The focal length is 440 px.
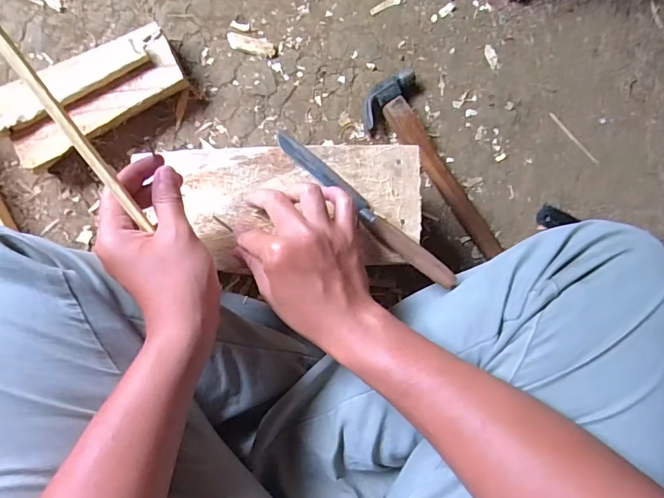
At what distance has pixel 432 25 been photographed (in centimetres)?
59.0

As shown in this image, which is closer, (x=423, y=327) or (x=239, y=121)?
(x=423, y=327)

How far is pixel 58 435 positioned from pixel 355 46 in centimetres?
51.9

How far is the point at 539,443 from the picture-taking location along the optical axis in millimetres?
277

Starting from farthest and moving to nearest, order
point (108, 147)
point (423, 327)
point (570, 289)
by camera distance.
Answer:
point (108, 147) → point (423, 327) → point (570, 289)

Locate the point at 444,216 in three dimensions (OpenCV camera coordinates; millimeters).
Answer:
(147, -43, 574)

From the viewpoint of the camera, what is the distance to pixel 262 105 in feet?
1.813

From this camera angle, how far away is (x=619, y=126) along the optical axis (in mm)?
607

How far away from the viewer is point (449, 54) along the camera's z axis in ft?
1.932

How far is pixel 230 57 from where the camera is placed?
55.3 centimetres

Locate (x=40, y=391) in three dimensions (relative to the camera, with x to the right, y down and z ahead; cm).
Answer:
(-18.6, 9.2, 29.2)

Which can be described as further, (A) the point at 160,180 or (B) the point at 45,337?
(A) the point at 160,180

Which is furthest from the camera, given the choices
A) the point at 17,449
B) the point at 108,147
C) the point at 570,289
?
the point at 108,147

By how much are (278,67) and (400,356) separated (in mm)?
403

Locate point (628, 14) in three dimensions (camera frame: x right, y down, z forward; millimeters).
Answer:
(430, -340, 630)

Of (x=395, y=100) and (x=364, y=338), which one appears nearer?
(x=364, y=338)

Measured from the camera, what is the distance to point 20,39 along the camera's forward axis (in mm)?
532

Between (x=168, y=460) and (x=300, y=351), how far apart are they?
0.172 meters

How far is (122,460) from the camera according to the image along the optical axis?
267mm

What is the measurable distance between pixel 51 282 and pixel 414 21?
523 mm

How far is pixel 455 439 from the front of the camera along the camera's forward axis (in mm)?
295

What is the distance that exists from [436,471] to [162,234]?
275 millimetres

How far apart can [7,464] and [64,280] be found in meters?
0.116
